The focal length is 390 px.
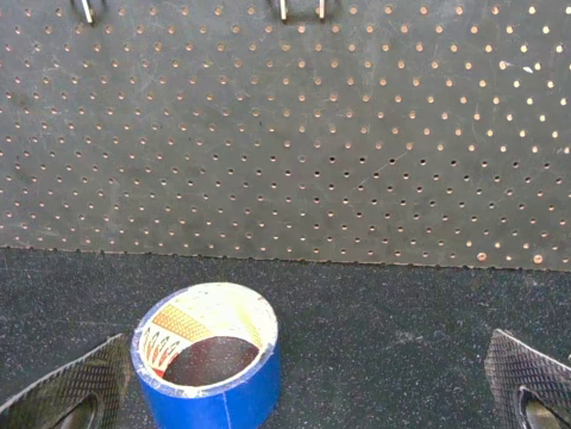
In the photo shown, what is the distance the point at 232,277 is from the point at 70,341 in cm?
13.6

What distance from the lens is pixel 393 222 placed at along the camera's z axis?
0.348 metres

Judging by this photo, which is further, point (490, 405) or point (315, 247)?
point (315, 247)

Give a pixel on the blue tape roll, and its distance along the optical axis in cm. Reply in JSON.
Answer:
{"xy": [209, 350], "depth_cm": 29.4}

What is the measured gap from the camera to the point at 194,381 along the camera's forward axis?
0.271 metres

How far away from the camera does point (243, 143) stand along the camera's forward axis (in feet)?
1.107

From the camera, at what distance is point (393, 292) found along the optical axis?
336 millimetres

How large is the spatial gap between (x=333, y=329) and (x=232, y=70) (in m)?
0.219

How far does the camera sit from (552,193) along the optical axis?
31.4 centimetres

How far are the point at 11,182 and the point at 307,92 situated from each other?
303mm

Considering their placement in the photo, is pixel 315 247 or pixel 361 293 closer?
pixel 361 293

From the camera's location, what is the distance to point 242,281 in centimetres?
36.0

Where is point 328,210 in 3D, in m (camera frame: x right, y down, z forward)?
(0.040, -0.004, 0.353)

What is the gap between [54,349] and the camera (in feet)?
0.991

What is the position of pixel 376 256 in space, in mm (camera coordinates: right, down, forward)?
(87, 40, 367)

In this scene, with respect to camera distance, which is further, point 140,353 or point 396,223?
point 396,223

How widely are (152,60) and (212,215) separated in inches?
5.54

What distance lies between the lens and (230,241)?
1.261 feet
